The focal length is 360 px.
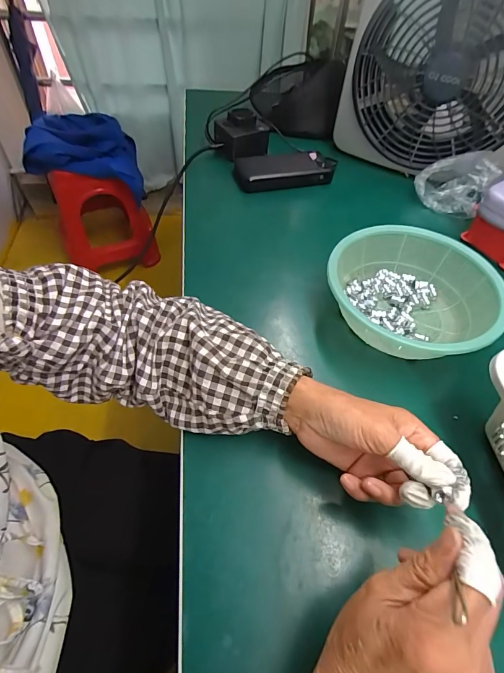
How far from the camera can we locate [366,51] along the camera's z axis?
56.8cm

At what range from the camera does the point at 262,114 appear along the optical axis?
0.75 metres

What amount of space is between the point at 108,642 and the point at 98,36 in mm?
1910

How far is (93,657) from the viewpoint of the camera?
50.5 centimetres

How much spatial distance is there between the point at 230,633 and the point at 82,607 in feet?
1.44

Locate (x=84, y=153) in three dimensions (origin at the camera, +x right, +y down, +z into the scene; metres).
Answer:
(-0.626, -0.684, 1.359)

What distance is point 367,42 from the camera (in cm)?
56.0

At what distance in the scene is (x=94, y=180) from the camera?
1379 mm

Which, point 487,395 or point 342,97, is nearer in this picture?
point 487,395

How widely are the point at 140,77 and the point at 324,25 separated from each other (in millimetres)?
812

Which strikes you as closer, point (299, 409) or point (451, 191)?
point (299, 409)

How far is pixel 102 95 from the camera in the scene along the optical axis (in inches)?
60.66

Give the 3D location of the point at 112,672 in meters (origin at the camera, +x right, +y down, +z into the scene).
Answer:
(-0.188, 0.454, 0.491)

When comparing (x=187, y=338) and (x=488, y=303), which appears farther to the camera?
(x=488, y=303)

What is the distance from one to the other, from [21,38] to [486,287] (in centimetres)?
189.7

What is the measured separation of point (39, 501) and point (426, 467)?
0.40 m

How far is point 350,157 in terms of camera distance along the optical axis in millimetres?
695

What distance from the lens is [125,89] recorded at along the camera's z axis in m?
1.53

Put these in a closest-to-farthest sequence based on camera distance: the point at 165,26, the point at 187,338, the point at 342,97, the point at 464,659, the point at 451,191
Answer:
the point at 464,659
the point at 187,338
the point at 451,191
the point at 342,97
the point at 165,26

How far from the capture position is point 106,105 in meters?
1.57

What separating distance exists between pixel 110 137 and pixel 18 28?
0.56 metres

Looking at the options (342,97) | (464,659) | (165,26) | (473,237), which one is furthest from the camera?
(165,26)

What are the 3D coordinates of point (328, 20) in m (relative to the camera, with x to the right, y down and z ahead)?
(0.318, -1.316, 1.513)
